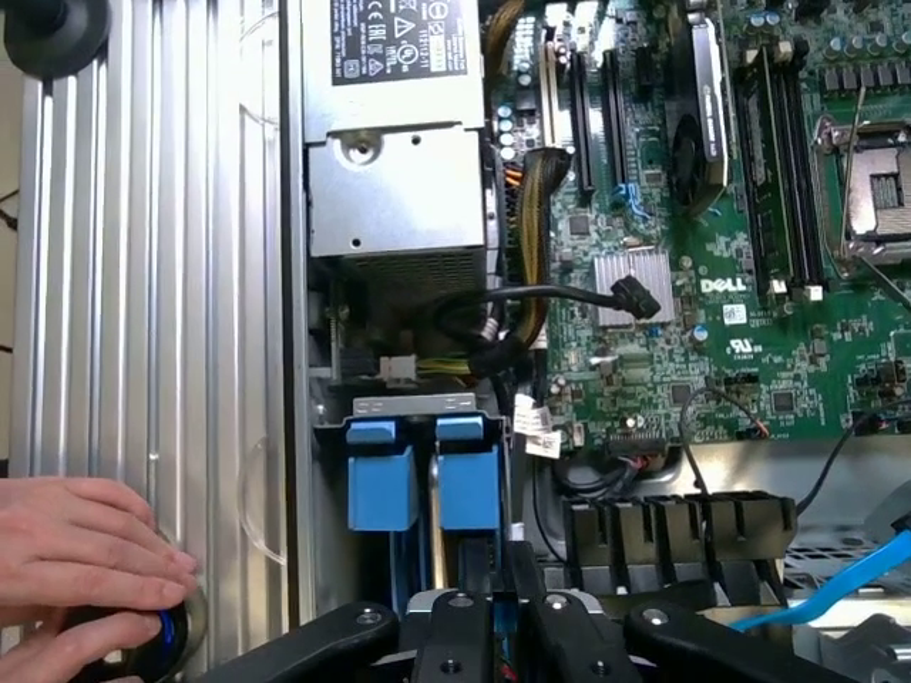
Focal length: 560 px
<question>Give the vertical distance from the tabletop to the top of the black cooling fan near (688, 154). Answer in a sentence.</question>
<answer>It reaches 8.1 cm.</answer>
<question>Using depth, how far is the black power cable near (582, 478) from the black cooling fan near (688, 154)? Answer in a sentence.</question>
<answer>My estimate is 19.1 cm.</answer>
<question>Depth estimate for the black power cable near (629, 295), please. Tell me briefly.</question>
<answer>27.4 cm, roughly.</answer>
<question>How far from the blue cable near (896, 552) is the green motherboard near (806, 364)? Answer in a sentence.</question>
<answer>The distance is about 14.3 cm.</answer>
